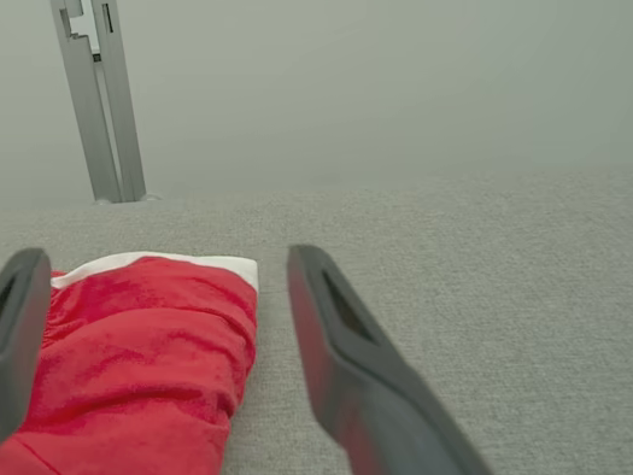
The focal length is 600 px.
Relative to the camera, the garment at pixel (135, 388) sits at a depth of 237mm.
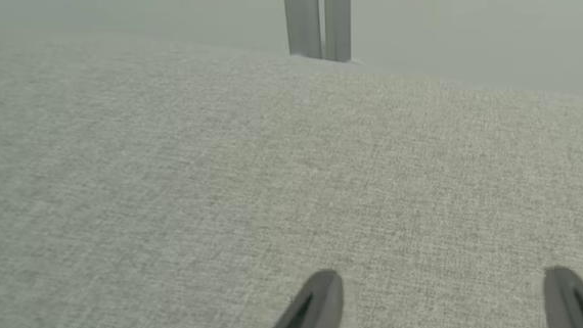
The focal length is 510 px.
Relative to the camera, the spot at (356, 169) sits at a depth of 214mm.
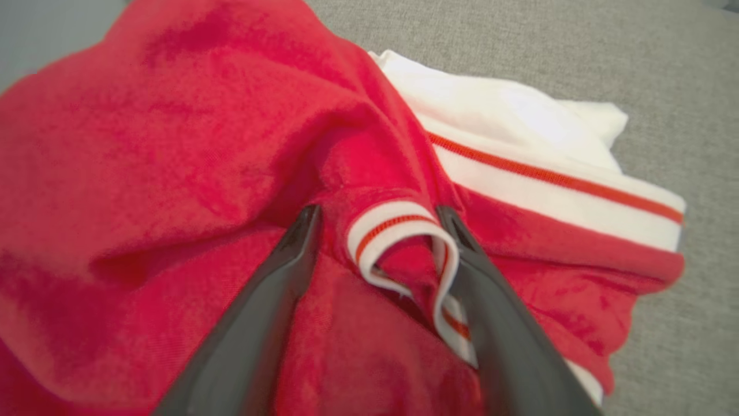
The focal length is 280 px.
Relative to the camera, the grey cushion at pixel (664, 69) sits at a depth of 121mm.
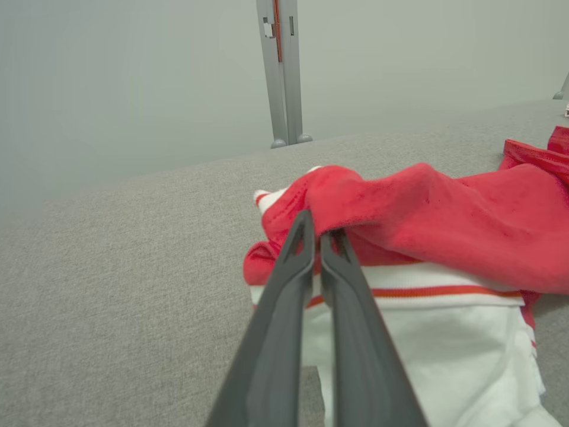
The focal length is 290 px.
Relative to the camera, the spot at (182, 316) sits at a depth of 210mm.
